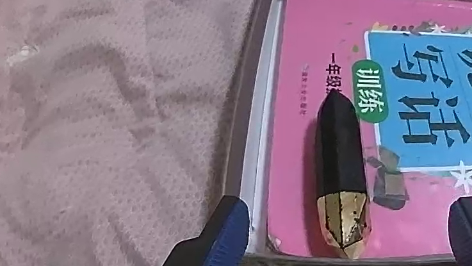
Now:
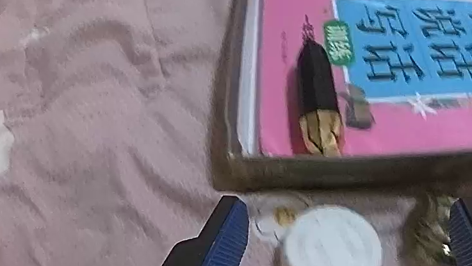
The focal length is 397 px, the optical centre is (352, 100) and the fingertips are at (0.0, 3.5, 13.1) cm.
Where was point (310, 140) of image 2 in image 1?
[328, 229]
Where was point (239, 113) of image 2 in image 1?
[243, 178]
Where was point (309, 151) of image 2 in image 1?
[326, 243]
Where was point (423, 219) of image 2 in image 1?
out of view
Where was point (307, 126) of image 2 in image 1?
[325, 209]
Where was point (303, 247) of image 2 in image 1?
out of view
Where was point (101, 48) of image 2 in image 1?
[91, 77]
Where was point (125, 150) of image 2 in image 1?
[105, 212]
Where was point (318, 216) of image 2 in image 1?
out of view
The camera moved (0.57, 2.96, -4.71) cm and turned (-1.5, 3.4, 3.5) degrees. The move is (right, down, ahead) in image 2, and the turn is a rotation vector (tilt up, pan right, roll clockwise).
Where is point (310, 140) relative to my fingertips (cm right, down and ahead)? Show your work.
Match in image 1: (328, 229)
Lens distortion: small
Corrected for the turn = (328, 229) rotated by (1.5, -3.4, -3.5) degrees = (312, 220)
Parallax in y = 220 − 140 = 80 px
Pixels from centre = 220 − 100 = 120 px
Depth = (focal length × move down − pixels from centre × move ahead) ÷ parallax = (397 × 2.96 − 120 × (-4.71)) ÷ 80 = (1175.12 − (-565.2)) ÷ 80 = 1740.32 ÷ 80 = 21.8 cm
Right of the camera = (x − centre x) × depth ÷ focal length = (310 − 352) × 21.8 ÷ 397 = -2.3 cm
Down from the camera = (y − centre y) × depth ÷ focal length = (140 − 100) × 21.8 ÷ 397 = 2.2 cm
From the fingertips = (right, down, depth) − fingertips = (-2.3, 2.2, 21.8) − (0.0, 3.5, 13.1) = (-2.3, -1.3, 8.7) cm
Between the fingers? no
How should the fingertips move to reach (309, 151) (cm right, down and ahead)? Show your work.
Match in image 1: (326, 243)
Lens distortion: small
Corrected for the turn = (326, 243) rotated by (1.5, -3.4, -3.5) degrees = (311, 234)
Parallax in y = 234 − 151 = 83 px
Pixels from centre = 234 − 100 = 134 px
Depth = (focal length × move down − pixels from centre × move ahead) ÷ parallax = (397 × 2.96 − 134 × (-4.71)) ÷ 83 = (1175.12 − (-631.14)) ÷ 83 = 1806.26 ÷ 83 = 21.8 cm
Right of the camera = (x − centre x) × depth ÷ focal length = (309 − 352) × 21.8 ÷ 397 = -2.4 cm
Down from the camera = (y − centre y) × depth ÷ focal length = (151 − 100) × 21.8 ÷ 397 = 2.8 cm
From the fingertips = (right, down, depth) − fingertips = (-2.4, 2.8, 21.8) − (0.0, 3.5, 13.1) = (-2.4, -0.7, 8.7) cm
Between the fingers? no
